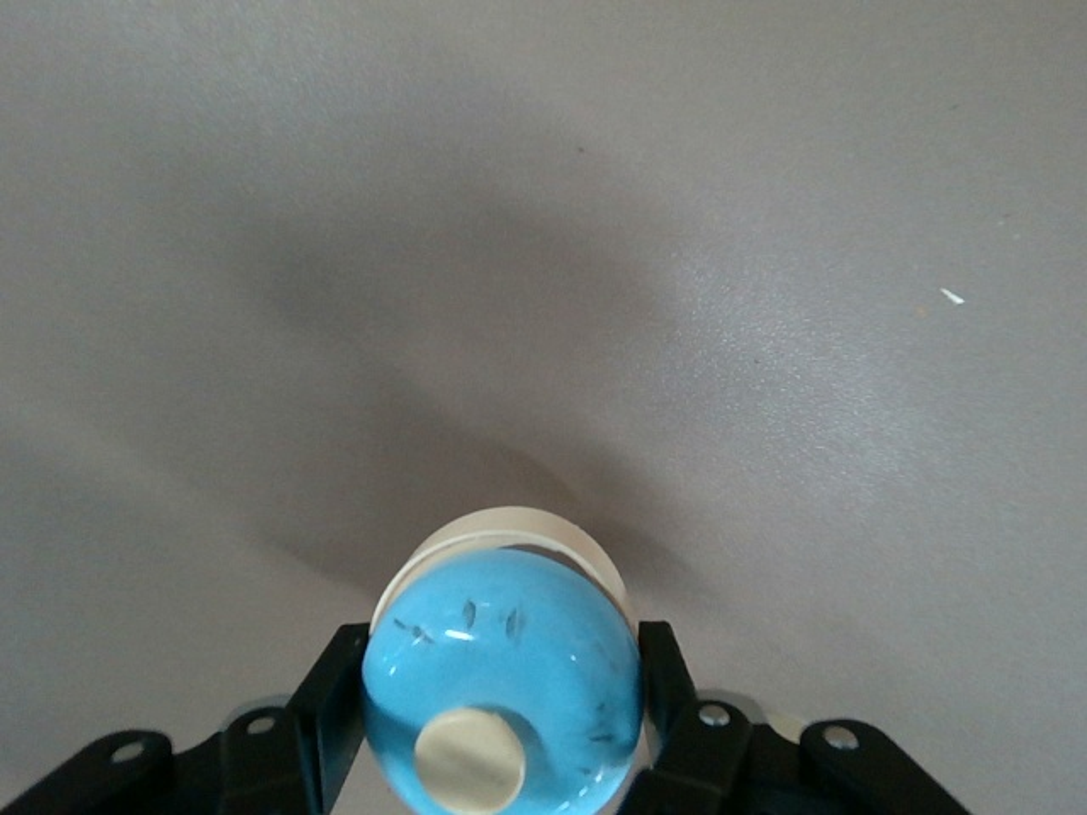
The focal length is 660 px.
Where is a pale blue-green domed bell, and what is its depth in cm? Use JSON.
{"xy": [503, 674], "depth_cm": 11.8}
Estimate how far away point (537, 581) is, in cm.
12.7
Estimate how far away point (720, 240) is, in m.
0.172
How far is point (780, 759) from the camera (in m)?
0.107
